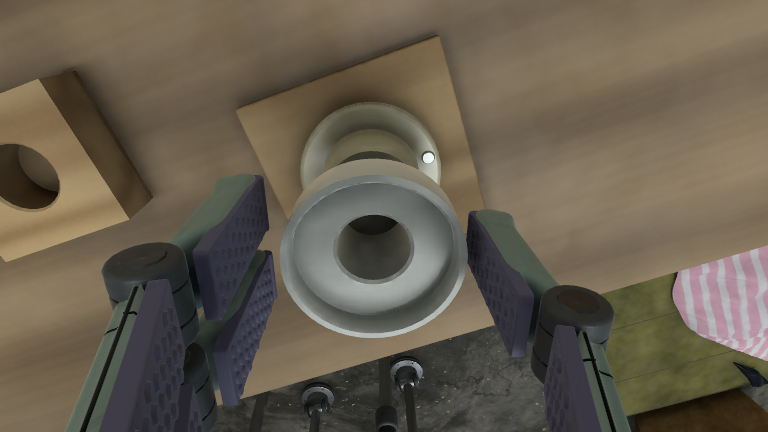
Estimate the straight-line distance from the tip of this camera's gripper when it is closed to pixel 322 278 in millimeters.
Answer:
18

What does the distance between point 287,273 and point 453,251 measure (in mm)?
50

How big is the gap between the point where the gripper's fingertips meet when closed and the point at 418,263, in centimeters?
1.7

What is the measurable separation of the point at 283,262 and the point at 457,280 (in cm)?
5.1

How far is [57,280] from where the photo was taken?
0.226 metres

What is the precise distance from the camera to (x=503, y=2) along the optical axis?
181mm

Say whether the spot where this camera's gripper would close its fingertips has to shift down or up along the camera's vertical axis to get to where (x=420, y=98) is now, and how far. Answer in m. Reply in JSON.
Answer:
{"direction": "up", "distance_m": 0.063}

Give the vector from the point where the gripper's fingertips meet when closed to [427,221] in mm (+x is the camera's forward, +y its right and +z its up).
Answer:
(2, 17, 12)

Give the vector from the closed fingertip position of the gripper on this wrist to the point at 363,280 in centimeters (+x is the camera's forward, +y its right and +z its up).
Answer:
(1.0, -0.2, -0.7)

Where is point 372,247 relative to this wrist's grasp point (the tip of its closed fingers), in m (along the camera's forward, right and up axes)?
(0.030, 0.000, 0.002)

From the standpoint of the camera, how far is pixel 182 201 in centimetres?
21.1

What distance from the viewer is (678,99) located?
0.656ft

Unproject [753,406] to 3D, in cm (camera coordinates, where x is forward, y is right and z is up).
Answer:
(132.1, 108.4, -55.9)

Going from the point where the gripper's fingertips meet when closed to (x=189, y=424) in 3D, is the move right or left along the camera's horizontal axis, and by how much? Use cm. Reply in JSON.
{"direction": "left", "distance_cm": 3.3}

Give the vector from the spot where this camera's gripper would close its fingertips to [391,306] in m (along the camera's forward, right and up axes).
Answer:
(0.014, 0.007, -0.016)

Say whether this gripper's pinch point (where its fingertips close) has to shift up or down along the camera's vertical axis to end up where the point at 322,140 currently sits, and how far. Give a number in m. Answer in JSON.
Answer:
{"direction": "up", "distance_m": 0.045}

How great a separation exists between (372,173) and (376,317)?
5.2cm

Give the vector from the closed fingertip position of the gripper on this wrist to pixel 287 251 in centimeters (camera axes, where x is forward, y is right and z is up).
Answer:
(-0.5, -2.3, 0.4)

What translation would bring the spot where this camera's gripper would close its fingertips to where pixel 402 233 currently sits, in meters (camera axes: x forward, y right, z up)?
(0.025, 0.011, 0.008)

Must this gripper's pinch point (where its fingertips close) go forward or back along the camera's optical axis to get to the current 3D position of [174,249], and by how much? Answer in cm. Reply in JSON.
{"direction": "back", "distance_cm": 4.0}
